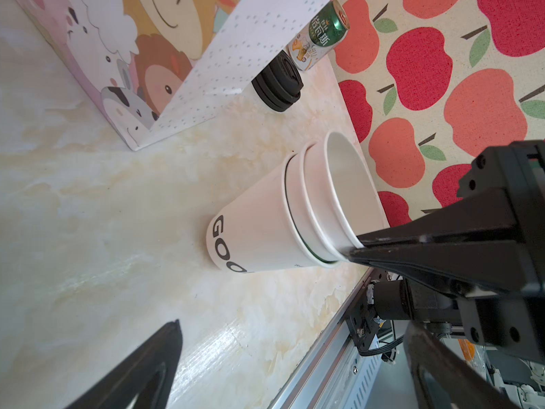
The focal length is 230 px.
1. What is the distance that the fingertips are from the box at pixel (161, 60) (mm)?
Approximately 161 mm.
